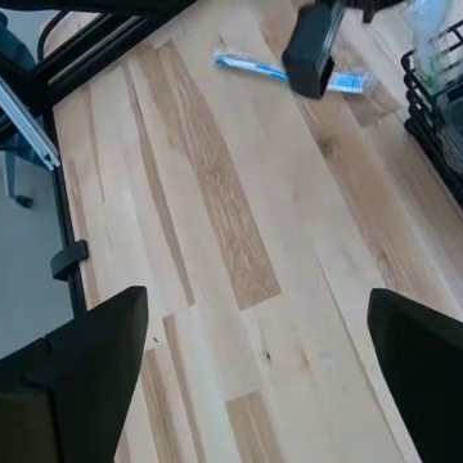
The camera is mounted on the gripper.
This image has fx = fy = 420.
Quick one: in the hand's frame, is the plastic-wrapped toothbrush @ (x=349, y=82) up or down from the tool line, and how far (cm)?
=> up 5.0 cm
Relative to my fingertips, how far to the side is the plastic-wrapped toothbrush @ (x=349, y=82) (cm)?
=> right 11.8 cm
